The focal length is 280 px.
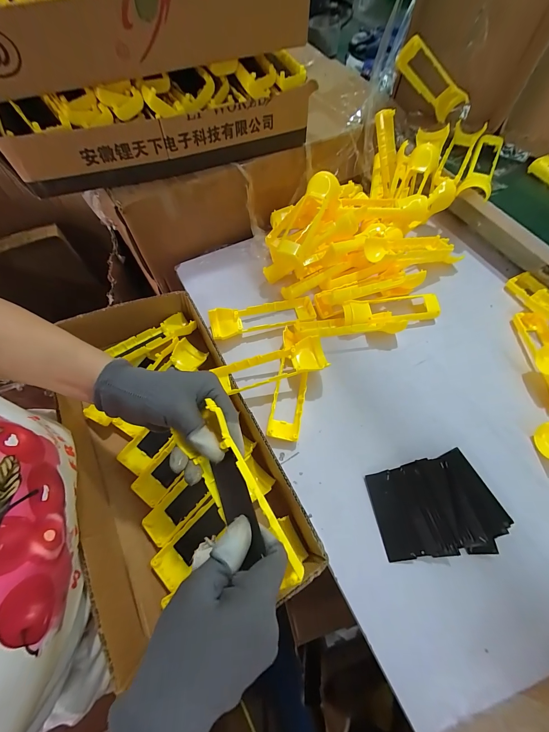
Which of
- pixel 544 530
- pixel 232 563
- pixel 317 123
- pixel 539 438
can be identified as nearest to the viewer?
pixel 232 563

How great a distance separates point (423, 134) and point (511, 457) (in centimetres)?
58.4

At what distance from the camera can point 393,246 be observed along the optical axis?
44.5cm

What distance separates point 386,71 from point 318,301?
442 millimetres

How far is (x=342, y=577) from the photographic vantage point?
0.995 ft

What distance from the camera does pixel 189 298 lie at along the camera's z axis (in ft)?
1.460

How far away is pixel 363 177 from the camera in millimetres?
549

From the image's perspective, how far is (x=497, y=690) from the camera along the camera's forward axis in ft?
0.885

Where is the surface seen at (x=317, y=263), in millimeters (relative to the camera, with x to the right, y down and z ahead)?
(75, -177, 476)

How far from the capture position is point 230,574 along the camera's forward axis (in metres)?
0.195

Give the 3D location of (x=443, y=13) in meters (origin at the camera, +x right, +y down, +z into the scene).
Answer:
(0.317, -0.663, 0.517)

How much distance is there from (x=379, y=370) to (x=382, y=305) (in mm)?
121

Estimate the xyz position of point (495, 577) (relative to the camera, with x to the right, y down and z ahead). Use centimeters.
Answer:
(24.5, 23.5, 30.5)

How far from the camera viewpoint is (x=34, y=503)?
0.201 metres

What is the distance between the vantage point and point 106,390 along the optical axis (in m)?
0.236

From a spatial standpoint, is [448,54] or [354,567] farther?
[448,54]

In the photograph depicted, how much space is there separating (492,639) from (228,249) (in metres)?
0.636

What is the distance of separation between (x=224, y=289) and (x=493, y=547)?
0.505m

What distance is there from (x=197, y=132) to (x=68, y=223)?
743 millimetres

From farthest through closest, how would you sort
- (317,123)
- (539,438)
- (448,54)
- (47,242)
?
(47,242) → (448,54) → (317,123) → (539,438)

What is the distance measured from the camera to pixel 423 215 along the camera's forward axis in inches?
19.05

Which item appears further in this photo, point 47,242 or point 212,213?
point 47,242

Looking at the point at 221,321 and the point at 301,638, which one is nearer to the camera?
the point at 221,321
